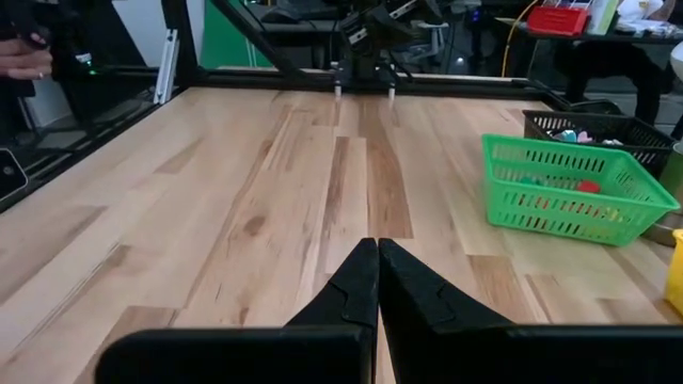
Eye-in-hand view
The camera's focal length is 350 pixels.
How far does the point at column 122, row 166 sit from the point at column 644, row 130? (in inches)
26.3 inches

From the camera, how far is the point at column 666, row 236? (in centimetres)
32.3 centimetres

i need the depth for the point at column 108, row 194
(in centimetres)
36.6 centimetres

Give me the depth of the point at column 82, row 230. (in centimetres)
31.5 centimetres

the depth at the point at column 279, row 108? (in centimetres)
61.2 centimetres

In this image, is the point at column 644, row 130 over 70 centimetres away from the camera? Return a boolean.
false

